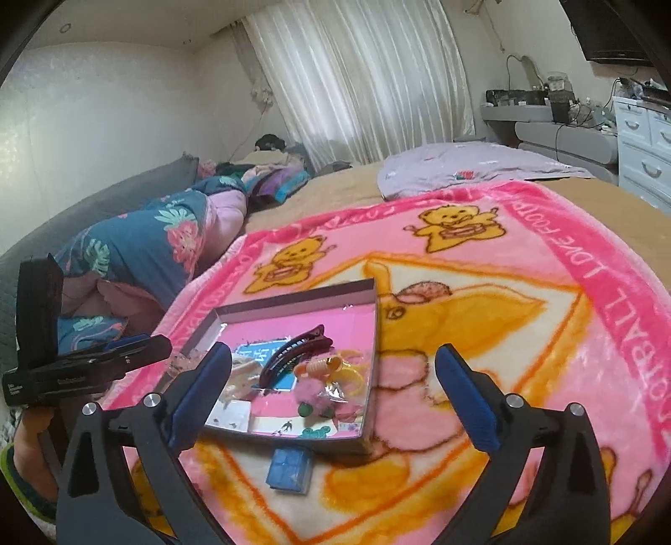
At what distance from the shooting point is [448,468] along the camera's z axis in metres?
0.145

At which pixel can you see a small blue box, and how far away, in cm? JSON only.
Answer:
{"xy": [289, 467], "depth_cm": 16.8}

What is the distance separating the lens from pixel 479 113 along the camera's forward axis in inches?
80.66

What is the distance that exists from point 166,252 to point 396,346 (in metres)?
0.581

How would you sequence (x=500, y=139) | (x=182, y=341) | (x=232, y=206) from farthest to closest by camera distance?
1. (x=500, y=139)
2. (x=232, y=206)
3. (x=182, y=341)

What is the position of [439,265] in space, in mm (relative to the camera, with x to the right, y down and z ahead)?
(170, -17, 388)

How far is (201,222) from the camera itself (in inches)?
26.14

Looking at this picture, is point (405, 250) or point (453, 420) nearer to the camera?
point (453, 420)

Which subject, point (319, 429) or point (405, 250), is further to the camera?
point (405, 250)

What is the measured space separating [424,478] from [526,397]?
11.5 centimetres

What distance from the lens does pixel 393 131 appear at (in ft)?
7.510

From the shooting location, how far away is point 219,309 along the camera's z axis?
17.34 inches

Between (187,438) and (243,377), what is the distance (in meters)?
0.220

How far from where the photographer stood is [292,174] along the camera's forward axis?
1477 millimetres

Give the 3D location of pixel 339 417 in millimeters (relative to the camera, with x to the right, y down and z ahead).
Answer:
(6, 138, 223)

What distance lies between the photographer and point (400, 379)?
9.66 inches

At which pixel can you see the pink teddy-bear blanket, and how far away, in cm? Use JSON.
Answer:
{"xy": [545, 335], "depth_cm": 20.2}

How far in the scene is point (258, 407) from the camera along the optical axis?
0.261 m

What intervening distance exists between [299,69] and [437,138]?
1.629 metres
